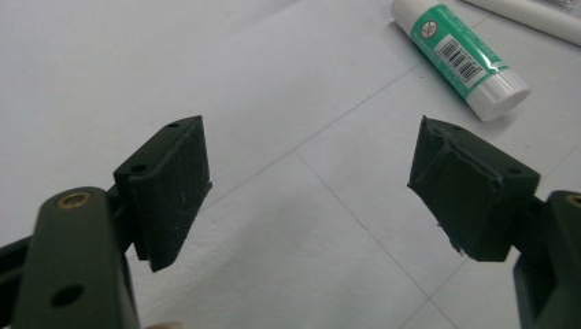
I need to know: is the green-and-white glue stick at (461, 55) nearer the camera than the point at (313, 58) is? yes
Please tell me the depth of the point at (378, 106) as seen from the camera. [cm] 17.2 cm
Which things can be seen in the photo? The photo shows a green-and-white glue stick, part of a white rod-like object, and two dark gripper fingers above a white surface marked with thin lines.
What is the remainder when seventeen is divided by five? The remainder is two.
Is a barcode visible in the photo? Yes, it is.
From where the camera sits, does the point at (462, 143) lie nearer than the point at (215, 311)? yes
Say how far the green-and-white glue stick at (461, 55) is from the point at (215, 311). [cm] 17.6 cm
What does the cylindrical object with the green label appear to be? A glue stick.
